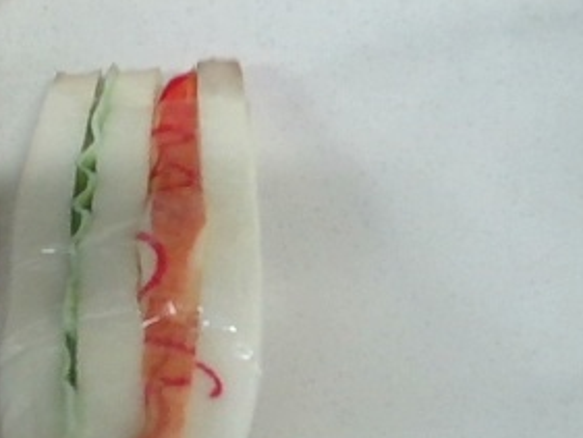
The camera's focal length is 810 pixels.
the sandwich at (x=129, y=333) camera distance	13.4 cm
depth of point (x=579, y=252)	21.8 cm
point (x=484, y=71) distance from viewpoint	20.9 cm
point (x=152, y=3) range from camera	19.8 cm
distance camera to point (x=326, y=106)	20.6 cm
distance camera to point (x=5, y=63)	19.6 cm
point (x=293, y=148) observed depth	20.6 cm
